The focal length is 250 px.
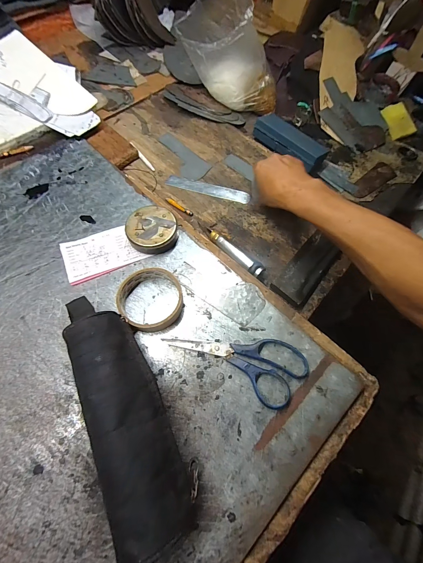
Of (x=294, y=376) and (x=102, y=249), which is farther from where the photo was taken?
(x=102, y=249)

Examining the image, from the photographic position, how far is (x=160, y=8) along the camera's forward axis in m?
0.695

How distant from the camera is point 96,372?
0.246m

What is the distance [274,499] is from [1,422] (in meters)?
0.304

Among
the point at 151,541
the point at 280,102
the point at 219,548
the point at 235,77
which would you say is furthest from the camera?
the point at 280,102

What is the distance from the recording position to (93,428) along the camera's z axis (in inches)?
9.19

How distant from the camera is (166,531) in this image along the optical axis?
0.201 m

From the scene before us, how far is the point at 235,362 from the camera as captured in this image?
307mm

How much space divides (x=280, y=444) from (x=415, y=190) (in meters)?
0.748

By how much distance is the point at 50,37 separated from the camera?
625 millimetres

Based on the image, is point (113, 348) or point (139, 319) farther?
point (139, 319)

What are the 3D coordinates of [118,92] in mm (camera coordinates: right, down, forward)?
(-209, -425, 566)

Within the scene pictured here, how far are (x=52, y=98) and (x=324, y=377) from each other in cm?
65.1

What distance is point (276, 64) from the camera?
590 millimetres

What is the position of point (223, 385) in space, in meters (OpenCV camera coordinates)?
(0.014, 0.126, 0.306)

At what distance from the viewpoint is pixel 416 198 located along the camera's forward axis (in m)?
0.692

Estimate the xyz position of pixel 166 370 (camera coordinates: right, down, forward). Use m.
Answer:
(-0.055, 0.110, 0.312)

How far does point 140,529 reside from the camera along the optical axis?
19.8cm

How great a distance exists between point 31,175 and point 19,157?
0.173 feet

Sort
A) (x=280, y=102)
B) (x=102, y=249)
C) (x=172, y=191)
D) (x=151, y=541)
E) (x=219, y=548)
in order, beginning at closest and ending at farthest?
(x=151, y=541), (x=219, y=548), (x=102, y=249), (x=172, y=191), (x=280, y=102)

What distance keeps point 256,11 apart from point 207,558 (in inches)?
44.85

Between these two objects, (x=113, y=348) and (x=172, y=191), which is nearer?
(x=113, y=348)

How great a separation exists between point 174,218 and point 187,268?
81mm
